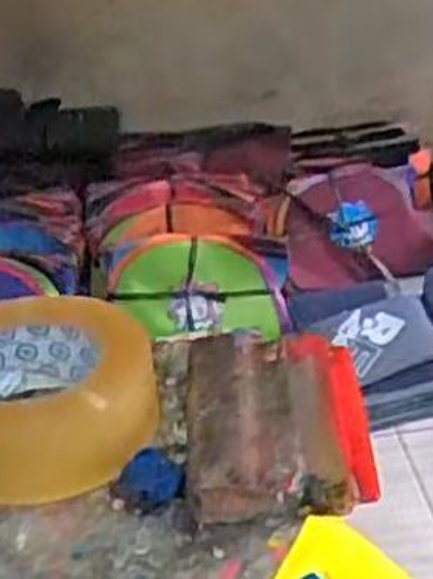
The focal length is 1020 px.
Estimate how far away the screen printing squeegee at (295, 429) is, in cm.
57.0
